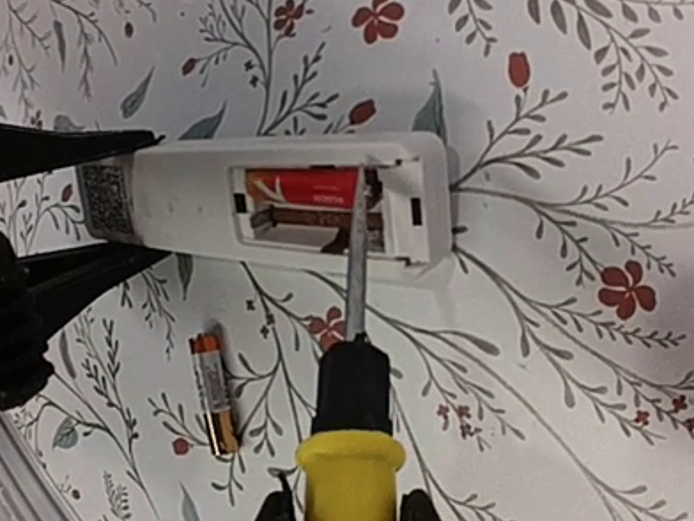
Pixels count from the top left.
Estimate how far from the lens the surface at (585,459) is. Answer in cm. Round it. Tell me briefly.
Depth: 14 cm.
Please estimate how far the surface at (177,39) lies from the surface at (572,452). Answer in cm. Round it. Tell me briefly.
20 cm or so.
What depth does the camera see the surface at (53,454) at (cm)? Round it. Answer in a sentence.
I'd estimate 29 cm.
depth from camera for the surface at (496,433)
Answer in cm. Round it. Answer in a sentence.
It's about 16 cm away.
